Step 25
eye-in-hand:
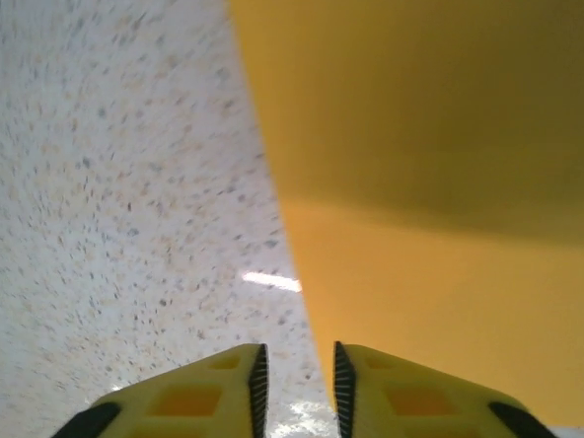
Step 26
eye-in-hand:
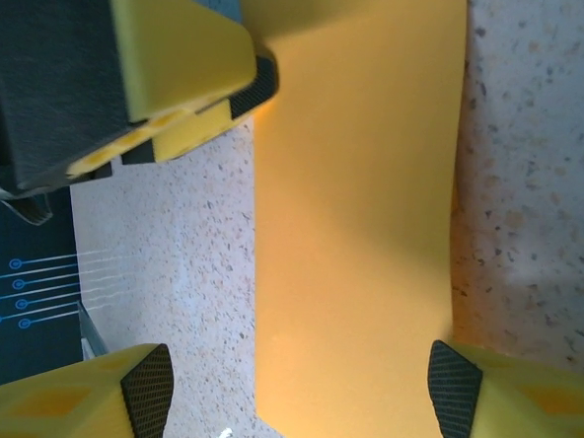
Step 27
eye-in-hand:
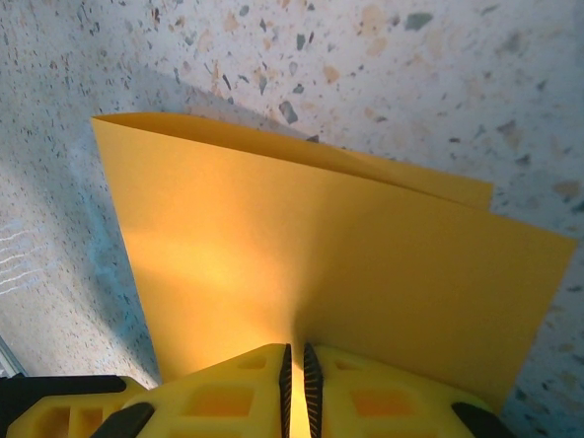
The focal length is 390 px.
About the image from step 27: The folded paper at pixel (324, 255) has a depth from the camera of 7.6 cm.
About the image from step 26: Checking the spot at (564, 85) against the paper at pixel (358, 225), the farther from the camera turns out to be the paper at pixel (358, 225).
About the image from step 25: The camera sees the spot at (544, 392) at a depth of 12.8 cm.
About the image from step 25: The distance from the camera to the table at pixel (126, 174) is 17.1 cm.
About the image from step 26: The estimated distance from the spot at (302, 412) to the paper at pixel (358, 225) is 9.4 cm.
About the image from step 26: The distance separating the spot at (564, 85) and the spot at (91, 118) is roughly 10.6 cm.
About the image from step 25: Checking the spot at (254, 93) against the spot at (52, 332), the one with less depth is the spot at (254, 93).
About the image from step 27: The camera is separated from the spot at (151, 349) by 16.2 cm.
